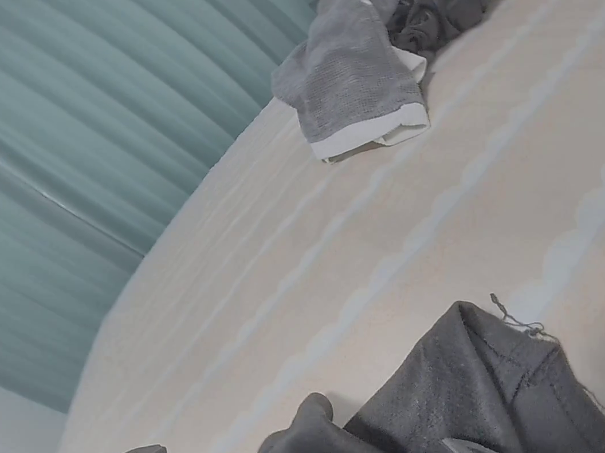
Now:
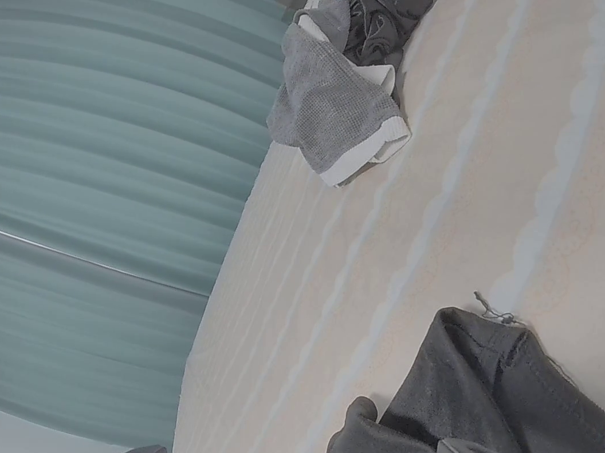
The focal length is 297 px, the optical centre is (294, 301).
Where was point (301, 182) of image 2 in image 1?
[285, 150]
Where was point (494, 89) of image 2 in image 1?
[537, 105]
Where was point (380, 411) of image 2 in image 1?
[339, 416]
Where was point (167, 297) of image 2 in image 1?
[101, 245]
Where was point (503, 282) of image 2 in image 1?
[528, 290]
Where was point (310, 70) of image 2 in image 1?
[344, 29]
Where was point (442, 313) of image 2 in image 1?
[458, 307]
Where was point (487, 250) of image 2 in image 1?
[511, 252]
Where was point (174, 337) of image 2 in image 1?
[97, 289]
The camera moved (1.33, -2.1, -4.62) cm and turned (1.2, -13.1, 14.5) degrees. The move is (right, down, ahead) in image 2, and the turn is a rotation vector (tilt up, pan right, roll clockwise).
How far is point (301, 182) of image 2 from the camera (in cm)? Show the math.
Same point in image 1: (285, 150)
Lens distortion: too large to triangulate
Depth ≈ 49.8 cm
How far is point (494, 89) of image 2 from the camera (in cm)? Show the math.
Same point in image 1: (537, 105)
Lens distortion: too large to triangulate
Depth ≈ 15.1 cm
